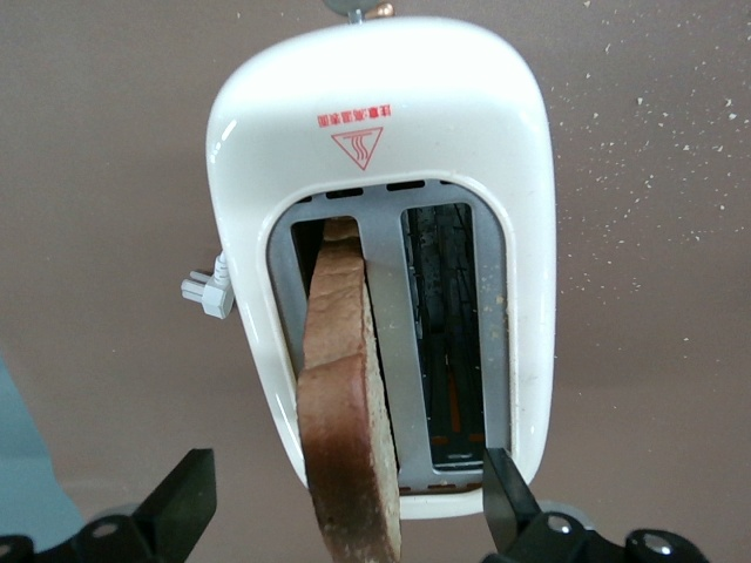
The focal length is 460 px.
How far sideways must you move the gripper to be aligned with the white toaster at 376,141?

right 0.9 cm

